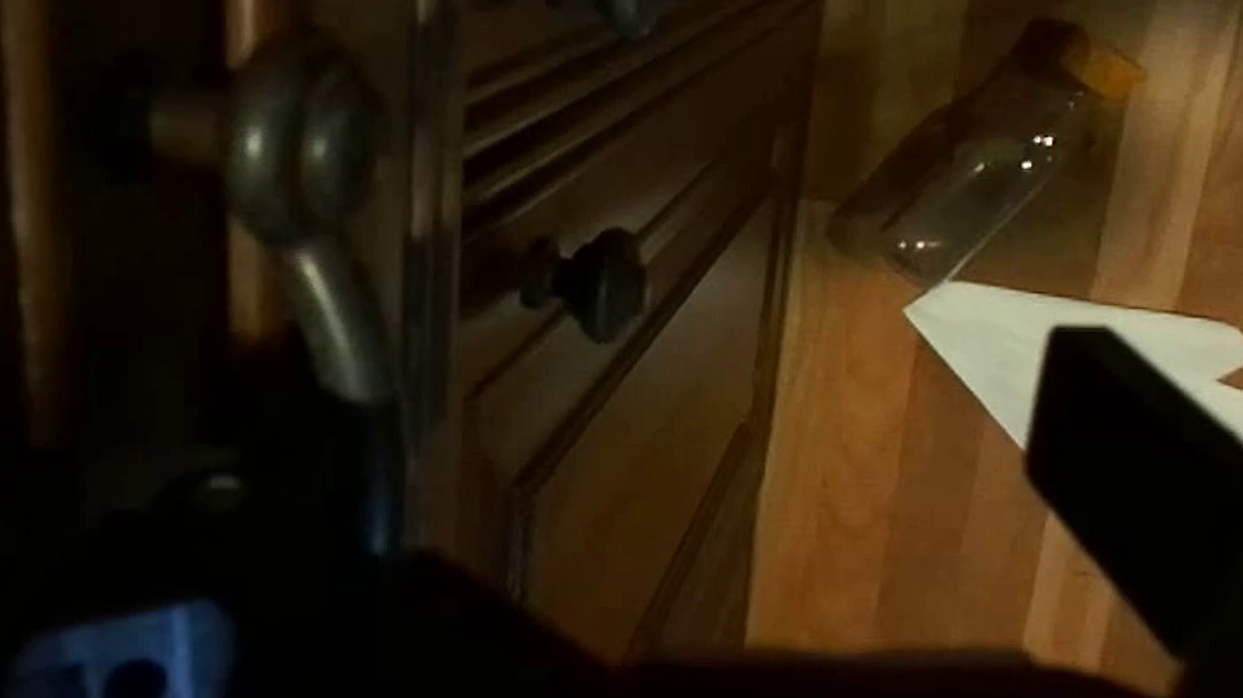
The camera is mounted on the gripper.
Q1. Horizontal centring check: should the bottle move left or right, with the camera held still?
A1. left

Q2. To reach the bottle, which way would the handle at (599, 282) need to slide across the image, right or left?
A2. right

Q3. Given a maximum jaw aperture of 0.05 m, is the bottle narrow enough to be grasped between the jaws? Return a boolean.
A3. false

